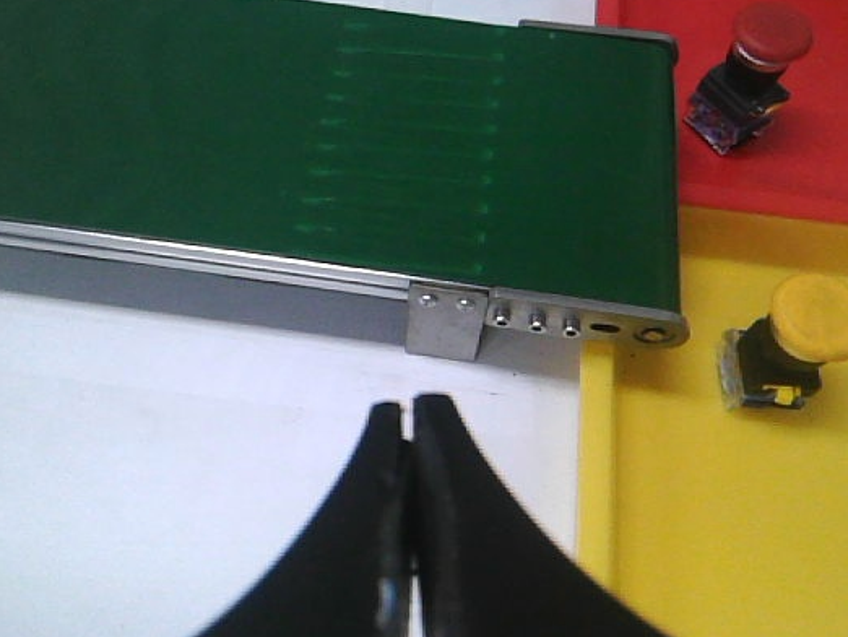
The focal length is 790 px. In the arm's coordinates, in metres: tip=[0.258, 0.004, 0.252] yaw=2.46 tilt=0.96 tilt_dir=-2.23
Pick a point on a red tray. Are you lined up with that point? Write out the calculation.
Red tray: pixel (800, 148)
Spot straight below the gripper: below the picture
Error right in the picture ≈ 0.209 m
Error up in the picture ≈ 0.251 m
Picture right, in the arm's axes = (cos(yaw), sin(yaw)) = (cos(2.46), sin(2.46)) = (-0.777, 0.630)
Picture up, in the arm's axes = (-sin(yaw), cos(yaw)) = (-0.630, -0.777)
Move = error right × picture right + error up × picture up = 0.209 × (-0.777, 0.630) + 0.251 × (-0.630, -0.777) = (-0.321, -0.063) m
Goal = tip + move = (0.258, 0.004) + (-0.321, -0.063) = (-0.063, -0.059) m
Distance to move = √((-0.321)² + (-0.063)²) = 0.327 m
Lined up (within 0.02 m)? 0.327 ≥ 0.02, so no
